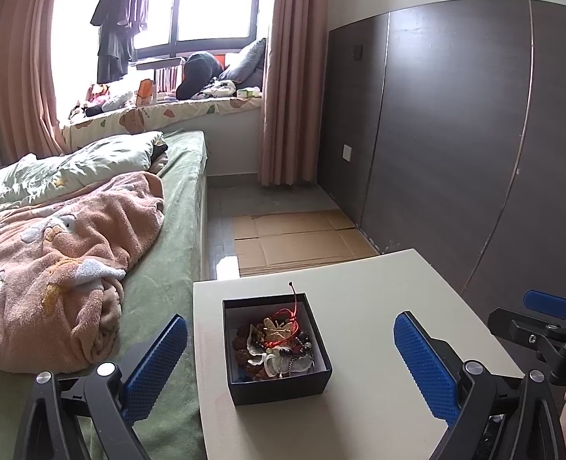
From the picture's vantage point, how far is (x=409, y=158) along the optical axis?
95.2 centimetres

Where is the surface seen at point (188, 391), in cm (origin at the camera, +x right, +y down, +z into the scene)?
(-11.5, 19.0, 24.8)

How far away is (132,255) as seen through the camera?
0.424 m

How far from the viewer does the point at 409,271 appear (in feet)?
1.455

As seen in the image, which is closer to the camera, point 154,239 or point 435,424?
point 435,424

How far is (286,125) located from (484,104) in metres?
1.247

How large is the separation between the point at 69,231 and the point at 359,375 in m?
0.554

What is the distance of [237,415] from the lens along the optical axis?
0.738 feet

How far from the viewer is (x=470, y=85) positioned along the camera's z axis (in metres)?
0.570

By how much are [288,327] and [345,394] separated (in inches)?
4.30

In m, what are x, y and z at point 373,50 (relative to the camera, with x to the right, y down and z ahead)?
(0.450, -0.918, 1.022)

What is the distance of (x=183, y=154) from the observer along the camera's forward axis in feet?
3.462

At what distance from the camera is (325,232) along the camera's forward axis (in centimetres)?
139.7

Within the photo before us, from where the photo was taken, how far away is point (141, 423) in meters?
0.194

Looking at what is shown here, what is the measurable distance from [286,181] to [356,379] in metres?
1.622

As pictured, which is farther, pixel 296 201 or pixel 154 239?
pixel 296 201

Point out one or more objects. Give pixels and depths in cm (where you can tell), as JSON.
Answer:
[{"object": "bed", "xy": [172, 233], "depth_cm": 53.1}, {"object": "table", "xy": [373, 309], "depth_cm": 37.0}, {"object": "red cord", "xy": [291, 309]}, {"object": "jewelry", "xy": [275, 343], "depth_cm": 26.5}, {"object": "box", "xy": [281, 383], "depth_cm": 21.9}]

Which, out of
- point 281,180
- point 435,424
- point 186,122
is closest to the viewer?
point 435,424
